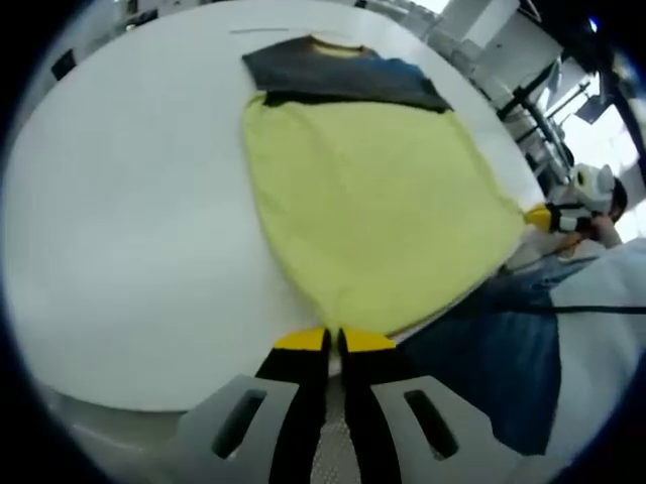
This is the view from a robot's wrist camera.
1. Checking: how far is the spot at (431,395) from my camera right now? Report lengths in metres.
0.05
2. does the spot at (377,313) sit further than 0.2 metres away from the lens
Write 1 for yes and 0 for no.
0
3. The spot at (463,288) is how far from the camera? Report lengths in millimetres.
176
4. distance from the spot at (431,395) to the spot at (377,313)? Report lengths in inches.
4
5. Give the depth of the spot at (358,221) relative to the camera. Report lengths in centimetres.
17
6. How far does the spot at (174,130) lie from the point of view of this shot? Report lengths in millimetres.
158
